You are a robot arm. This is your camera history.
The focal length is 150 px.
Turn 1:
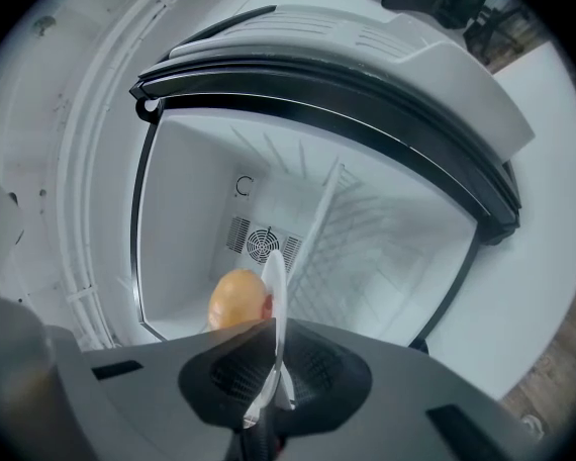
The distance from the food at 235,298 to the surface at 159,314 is 0.25m.
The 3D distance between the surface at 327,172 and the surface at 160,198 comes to 0.25m.
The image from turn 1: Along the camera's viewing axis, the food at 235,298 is 0.13m out.
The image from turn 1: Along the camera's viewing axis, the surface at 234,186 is 0.32m out.
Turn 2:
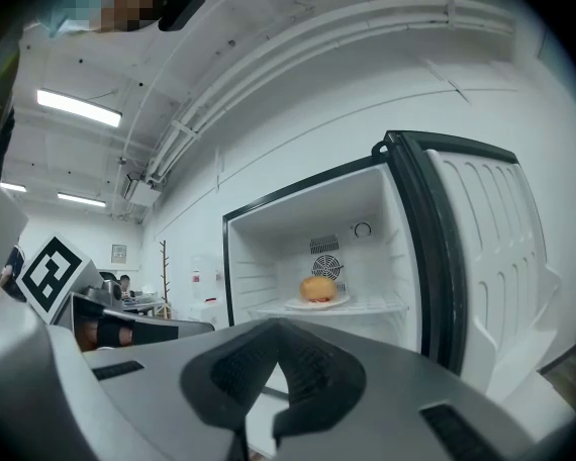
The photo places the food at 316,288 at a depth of 0.32m.
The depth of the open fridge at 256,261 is 0.43m.
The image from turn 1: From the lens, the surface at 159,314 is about 0.22m away.
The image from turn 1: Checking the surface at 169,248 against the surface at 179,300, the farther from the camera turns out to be the surface at 179,300.
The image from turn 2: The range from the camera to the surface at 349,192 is 0.29m.
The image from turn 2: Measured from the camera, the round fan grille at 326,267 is 0.43m away.
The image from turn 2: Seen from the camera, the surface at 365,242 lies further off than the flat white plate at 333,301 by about 0.08m.
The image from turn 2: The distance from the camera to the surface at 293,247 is 0.50m.
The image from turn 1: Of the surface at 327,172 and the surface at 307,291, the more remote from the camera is the surface at 307,291.
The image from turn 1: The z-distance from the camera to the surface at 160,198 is 0.19m.
